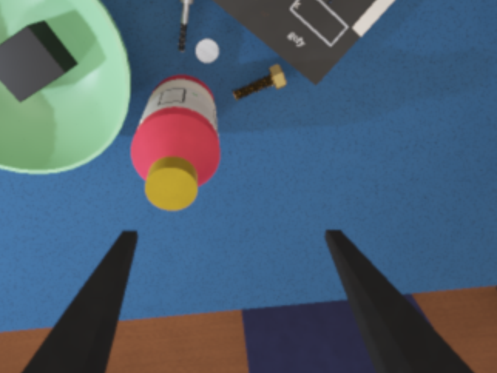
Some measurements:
### Please say if the bolt near 263,82 is on the left or right of the tool.
Options: left | right
right

### move needed by the fingertips to reach the bottle near 176,142, gripper frame
Options: 0.03 m to the left, 0.02 m up, 0.05 m forward | 0.03 m to the right, 0.02 m up, 0.05 m forward | 0.03 m to the right, 0.02 m down, 0.05 m forward | 0.03 m to the left, 0.02 m down, 0.05 m forward
0.03 m to the left, 0.02 m up, 0.05 m forward

### remaining end effector advance to the block near 30,60?
Options: 0.13 m | 0.03 m | 0.06 m | 0.01 m
0.13 m

### How far forward along the tool axis does the bolt near 184,19 sit relative to the gripper's fingertips?
Options: 0.10 m | 0.15 m | 0.07 m
0.15 m

### Forward distance along the tool axis, fingertips to the bolt near 263,82?
Options: 0.29 m | 0.56 m | 1.08 m | 0.15 m
0.15 m

### How far must the arm move sideways so the gripper is aligned with the bolt near 184,19?
Options: 0.03 m to the right | 0.03 m to the left
0.03 m to the left

### What forward distance along the approach axis separates the fingertips from the coin near 207,50?
Options: 0.27 m | 0.16 m
0.16 m

### What two moves in the plane at right angles to the fingers would put the TCP in line with the coin near 207,50?
Options: 0.01 m to the left, 0.06 m up | 0.01 m to the left, 0.06 m down
0.01 m to the left, 0.06 m up

